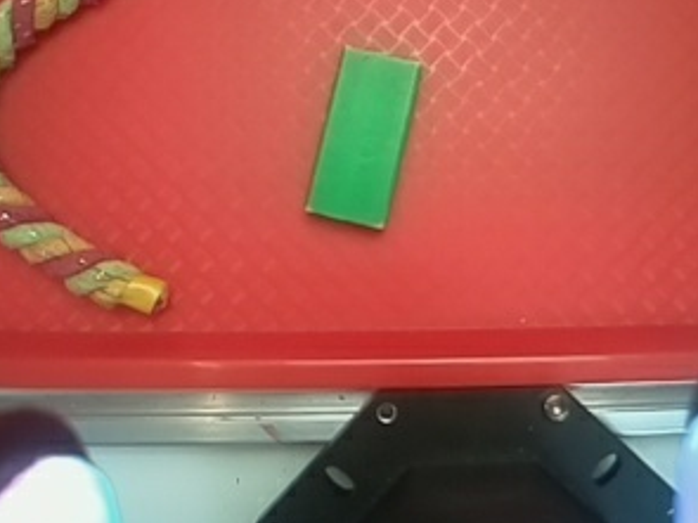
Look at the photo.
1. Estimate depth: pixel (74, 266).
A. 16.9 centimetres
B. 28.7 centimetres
B
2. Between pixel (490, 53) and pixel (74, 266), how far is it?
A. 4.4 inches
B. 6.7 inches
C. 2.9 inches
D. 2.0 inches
B
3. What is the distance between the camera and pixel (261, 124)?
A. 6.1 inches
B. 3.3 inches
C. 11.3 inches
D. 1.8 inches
C
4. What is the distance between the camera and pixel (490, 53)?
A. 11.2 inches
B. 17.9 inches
A
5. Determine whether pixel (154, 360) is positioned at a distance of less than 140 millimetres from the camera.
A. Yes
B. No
B
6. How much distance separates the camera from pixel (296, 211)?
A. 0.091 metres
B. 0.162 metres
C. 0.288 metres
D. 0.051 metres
C
